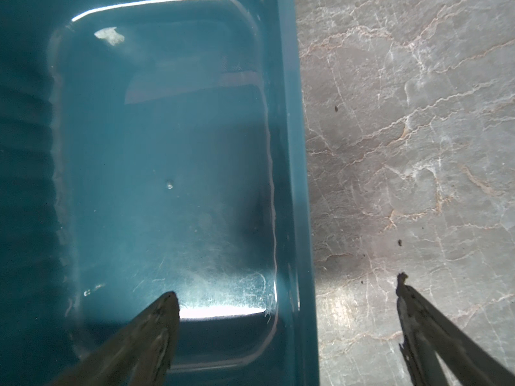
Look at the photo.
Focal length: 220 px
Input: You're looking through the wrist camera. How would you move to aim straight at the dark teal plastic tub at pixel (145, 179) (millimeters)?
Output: left 93 mm and up 30 mm
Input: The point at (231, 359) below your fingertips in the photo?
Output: yes
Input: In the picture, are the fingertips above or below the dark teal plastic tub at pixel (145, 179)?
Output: below
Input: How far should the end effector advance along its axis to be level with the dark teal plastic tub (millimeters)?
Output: roughly 65 mm
